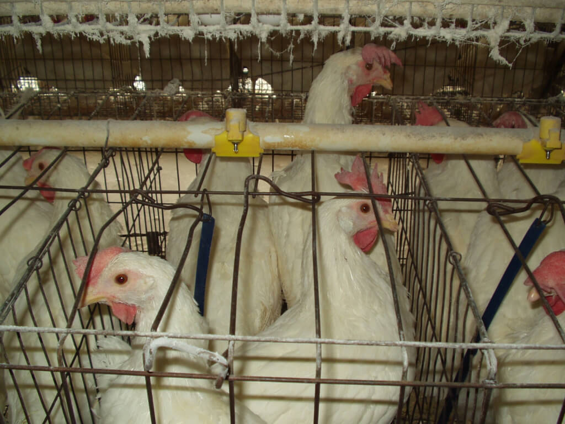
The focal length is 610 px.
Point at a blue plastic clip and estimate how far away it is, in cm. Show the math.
Location: (203, 260)
Edge pixels: (200, 313), (208, 215)
Apparent span = sqrt((208 - 200)^2 + (313 - 215)^2) = 98 px
Real span ≈ 8.7 cm
Distance = focal length * real span / apparent span = 610 * 8.7 / 98 = 54.2 cm
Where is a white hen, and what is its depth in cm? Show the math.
Location: (296, 174)
Edge pixels: (284, 297), (359, 48)
Apparent span = sqrt((359 - 284)^2 + (297 - 48)^2) = 260 px
Real span ≈ 31.2 cm
Distance = focal length * real span / apparent span = 610 * 31.2 / 260 = 73.2 cm
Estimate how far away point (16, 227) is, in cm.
71.3
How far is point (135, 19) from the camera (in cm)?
47.4
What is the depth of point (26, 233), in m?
0.712
